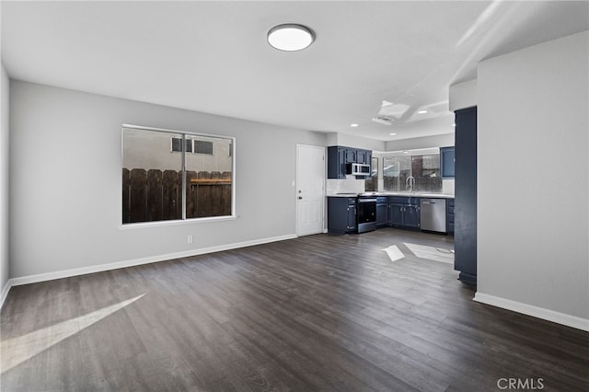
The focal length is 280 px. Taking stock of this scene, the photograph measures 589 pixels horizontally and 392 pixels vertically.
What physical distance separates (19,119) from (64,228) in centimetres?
143

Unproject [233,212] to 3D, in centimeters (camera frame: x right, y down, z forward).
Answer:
(-117, 31, 542)

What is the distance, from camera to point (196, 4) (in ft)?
6.61

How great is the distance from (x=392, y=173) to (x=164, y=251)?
22.0 feet

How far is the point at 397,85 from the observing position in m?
3.63

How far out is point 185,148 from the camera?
15.9 ft

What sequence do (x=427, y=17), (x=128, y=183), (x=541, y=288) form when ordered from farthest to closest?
1. (x=128, y=183)
2. (x=541, y=288)
3. (x=427, y=17)

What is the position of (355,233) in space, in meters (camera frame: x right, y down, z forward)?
(1.50, 0.91, 6.96)

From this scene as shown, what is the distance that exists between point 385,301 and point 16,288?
423cm

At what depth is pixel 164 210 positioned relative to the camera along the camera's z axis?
194 inches

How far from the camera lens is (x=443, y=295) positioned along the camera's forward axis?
3078mm

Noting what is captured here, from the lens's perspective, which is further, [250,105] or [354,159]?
[354,159]

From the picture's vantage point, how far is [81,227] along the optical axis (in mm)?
3863

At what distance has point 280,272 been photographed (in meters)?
3.91

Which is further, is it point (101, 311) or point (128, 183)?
point (128, 183)

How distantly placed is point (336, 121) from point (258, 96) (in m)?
2.10

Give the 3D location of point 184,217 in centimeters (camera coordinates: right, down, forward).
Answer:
(-188, 37, 485)

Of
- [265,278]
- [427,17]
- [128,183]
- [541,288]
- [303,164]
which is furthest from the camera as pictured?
[303,164]

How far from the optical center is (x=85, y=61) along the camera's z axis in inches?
115

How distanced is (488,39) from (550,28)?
0.43m

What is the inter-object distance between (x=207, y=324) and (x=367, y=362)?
1365 mm

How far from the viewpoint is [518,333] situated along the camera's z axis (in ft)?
7.50

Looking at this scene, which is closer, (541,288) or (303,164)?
(541,288)
